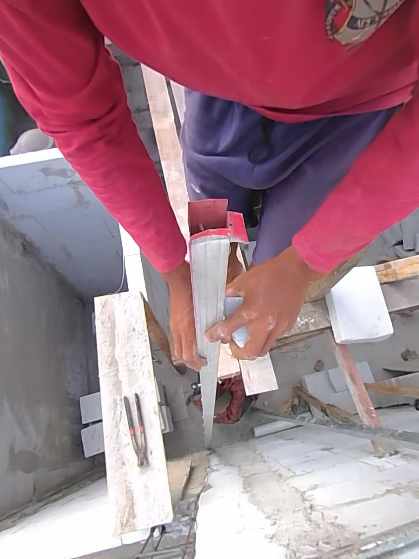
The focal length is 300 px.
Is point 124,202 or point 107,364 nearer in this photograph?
point 124,202

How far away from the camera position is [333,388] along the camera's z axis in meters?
2.59

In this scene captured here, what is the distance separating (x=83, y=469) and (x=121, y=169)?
242.6 cm

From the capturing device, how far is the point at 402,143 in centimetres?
29.1

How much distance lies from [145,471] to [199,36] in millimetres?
1046

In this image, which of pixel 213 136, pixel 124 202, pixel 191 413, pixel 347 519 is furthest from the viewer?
pixel 191 413

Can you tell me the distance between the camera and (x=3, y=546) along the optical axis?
112.5 centimetres

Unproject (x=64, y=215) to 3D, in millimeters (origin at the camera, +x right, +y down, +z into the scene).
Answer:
(-958, -413, 2081)

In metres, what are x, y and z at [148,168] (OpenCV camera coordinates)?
(-0.082, -0.150, 0.428)

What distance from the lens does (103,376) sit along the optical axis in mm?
1036

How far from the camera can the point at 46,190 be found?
6.110 feet

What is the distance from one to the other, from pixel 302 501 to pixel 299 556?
307 mm

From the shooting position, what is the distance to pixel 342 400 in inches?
97.25

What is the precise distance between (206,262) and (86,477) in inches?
96.42

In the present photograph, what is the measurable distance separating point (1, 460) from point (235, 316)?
5.878 feet

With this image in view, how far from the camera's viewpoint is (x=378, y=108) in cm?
44.0

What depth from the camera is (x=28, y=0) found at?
22.9 cm

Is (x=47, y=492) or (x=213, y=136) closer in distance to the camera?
(x=213, y=136)

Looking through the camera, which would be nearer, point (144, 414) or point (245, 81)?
point (245, 81)

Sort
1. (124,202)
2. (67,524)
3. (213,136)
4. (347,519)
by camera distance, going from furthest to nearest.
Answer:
(67,524), (347,519), (213,136), (124,202)

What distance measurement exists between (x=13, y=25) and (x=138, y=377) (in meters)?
0.95

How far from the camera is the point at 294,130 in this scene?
49.9cm

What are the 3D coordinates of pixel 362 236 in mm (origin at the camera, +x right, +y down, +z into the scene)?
(174, -48, 342)
